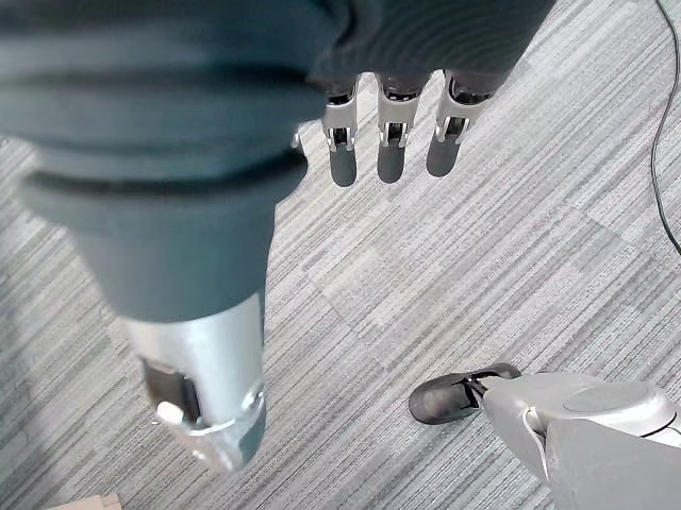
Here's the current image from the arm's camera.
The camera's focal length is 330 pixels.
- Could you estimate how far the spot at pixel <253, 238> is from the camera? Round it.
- around 3 inches
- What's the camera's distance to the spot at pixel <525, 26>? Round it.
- around 3 inches
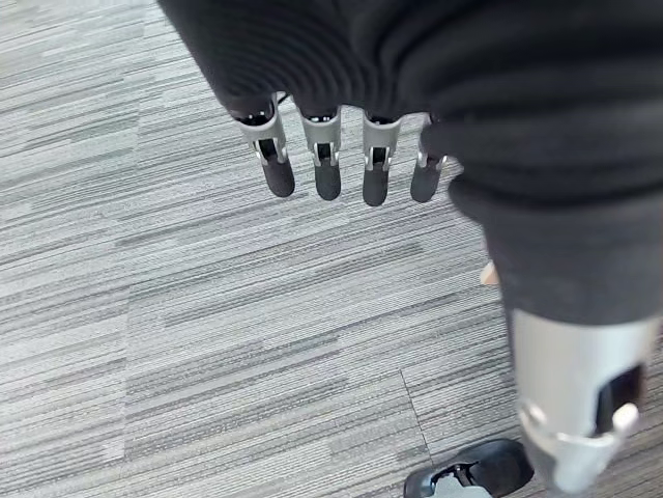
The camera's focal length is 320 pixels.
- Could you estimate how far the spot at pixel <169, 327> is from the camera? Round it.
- around 25 inches
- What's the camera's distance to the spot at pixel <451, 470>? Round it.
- around 19 inches
